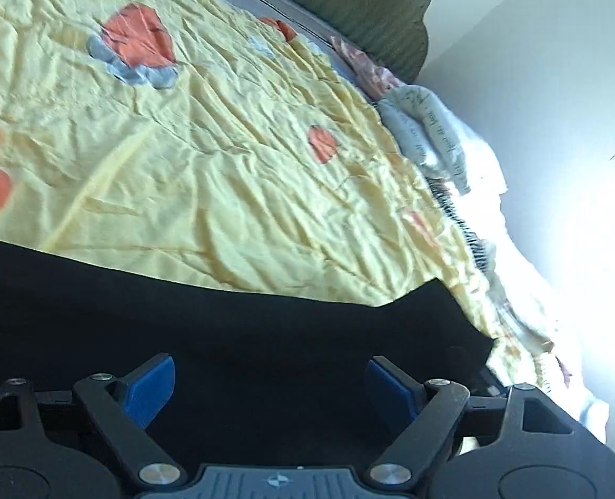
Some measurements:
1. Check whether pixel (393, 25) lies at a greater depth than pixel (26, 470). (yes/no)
Yes.
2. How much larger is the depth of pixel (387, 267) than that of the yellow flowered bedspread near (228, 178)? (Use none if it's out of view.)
9.7 cm.
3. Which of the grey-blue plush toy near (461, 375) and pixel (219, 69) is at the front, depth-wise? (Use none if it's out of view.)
none
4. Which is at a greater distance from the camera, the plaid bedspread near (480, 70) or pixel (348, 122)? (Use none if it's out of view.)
none
